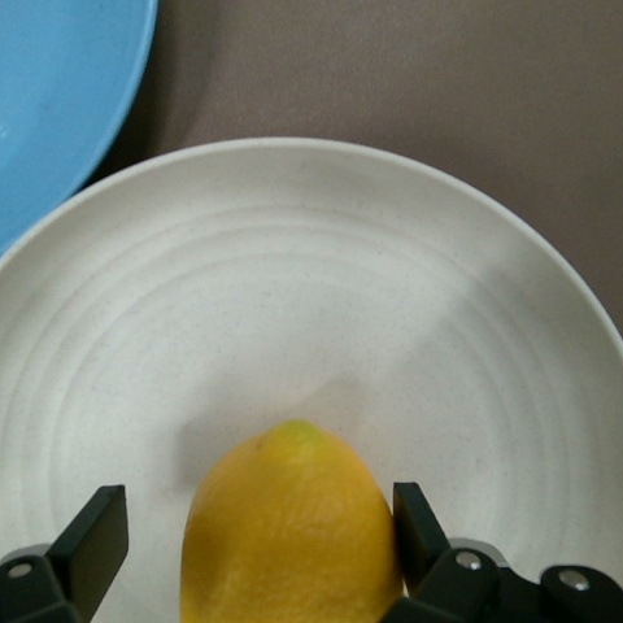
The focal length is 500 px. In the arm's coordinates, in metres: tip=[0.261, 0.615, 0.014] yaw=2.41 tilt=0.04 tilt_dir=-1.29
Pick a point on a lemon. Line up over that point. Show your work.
Lemon: pixel (291, 539)
Spot straight below the gripper: (259, 496)
Gap right in the picture: about 0.012 m
Gap up in the picture: about 0.009 m, ignoring height (the point only appears below the landing spot because of the viewpoint)
Picture right, in the arm's axes = (cos(yaw), sin(yaw)) = (cos(2.41), sin(2.41)) = (-0.744, 0.668)
Picture up, in the arm's axes = (-sin(yaw), cos(yaw)) = (-0.668, -0.744)
Move = gap right * picture right + gap up * picture up = 0.012 * (-0.744, 0.668) + 0.009 * (-0.668, -0.744) = (-0.015, 0.001) m
Target = tip + move = (0.261, 0.615) + (-0.015, 0.001) = (0.246, 0.616) m
Length of the move = sqrt((-0.015)^2 + 0.001^2) = 0.015 m
Lined up already (within 0.02 m)? 0.015 < 0.02, so yes
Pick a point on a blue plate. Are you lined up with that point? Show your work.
Blue plate: pixel (5, 96)
Spot straight below the gripper: (259, 496)
Gap right in the picture: about -0.078 m
Gap up in the picture: about 0.129 m
Picture right, in the arm's axes = (cos(yaw), sin(yaw)) = (cos(2.41), sin(2.41)) = (-0.744, 0.668)
Picture up, in the arm's axes = (-sin(yaw), cos(yaw)) = (-0.668, -0.744)
Move = gap right * picture right + gap up * picture up = -0.078 * (-0.744, 0.668) + 0.129 * (-0.668, -0.744) = (-0.028, -0.148) m
Target = tip + move = (0.261, 0.615) + (-0.028, -0.148) = (0.233, 0.467) m
Length of the move = sqrt((-0.028)^2 + (-0.148)^2) = 0.151 m
Lined up (within 0.02 m)? 0.151 >= 0.02, so no
